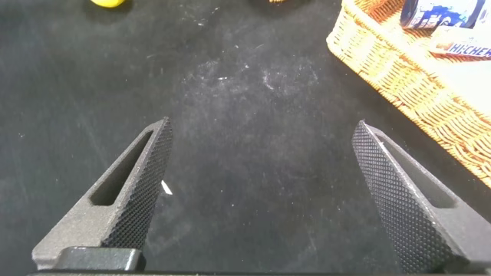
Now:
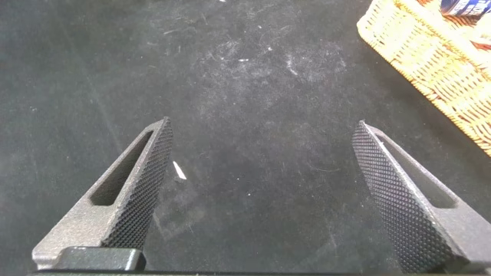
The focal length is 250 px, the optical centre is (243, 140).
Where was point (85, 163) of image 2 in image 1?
[74, 185]
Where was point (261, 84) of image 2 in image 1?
[240, 100]
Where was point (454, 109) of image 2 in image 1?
[417, 114]
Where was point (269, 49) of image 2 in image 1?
[246, 67]
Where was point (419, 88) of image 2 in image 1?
[385, 96]
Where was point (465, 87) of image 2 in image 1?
[423, 94]
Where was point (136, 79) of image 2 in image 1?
[121, 102]
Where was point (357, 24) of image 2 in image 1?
[327, 39]
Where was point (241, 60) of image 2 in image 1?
[220, 79]
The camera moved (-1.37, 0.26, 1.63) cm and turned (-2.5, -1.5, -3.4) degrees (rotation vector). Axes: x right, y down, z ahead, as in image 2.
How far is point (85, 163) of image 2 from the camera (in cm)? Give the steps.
Same point in image 1: (74, 185)
Lens distortion: small
Without the rotation = (74, 185) rotated by (2.5, 1.5, 3.4) degrees = (82, 164)
Parallax in x = 82 − 85 = -3 px, too small to triangulate
Estimated depth ≈ 25.8 cm
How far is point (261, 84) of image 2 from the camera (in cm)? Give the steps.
Same point in image 1: (240, 100)
Lens distortion: small
Without the rotation = (240, 100) rotated by (2.5, 1.5, 3.4) degrees = (249, 89)
Parallax in x = 249 − 261 = -12 px
Pixels from centre = 249 − 243 = 6 px
Depth = (focal length × move right − pixels from centre × move ahead) / parallax = (250 × (-1.37) − 6 × 1.63) / (-12) = (-342.5 − 9.78) / (-12) = -352.28 / (-12) = 29.4 cm
